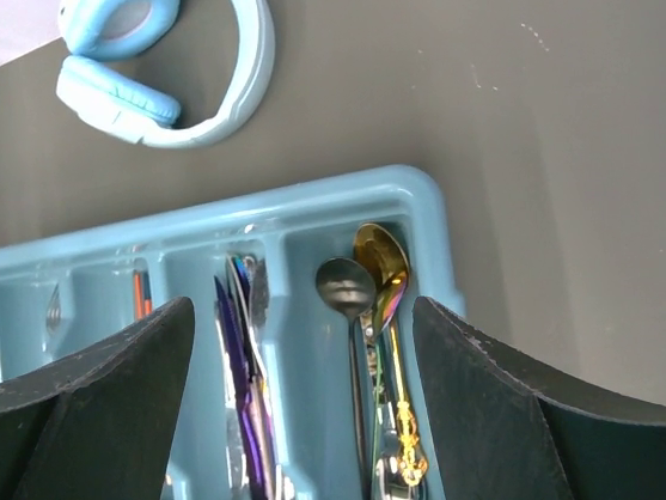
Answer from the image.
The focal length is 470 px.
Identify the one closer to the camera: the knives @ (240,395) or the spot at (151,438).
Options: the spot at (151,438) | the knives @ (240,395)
the spot at (151,438)
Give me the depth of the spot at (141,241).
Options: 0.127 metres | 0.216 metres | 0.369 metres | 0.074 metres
0.369 metres
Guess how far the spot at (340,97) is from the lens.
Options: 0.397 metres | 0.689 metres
0.397 metres
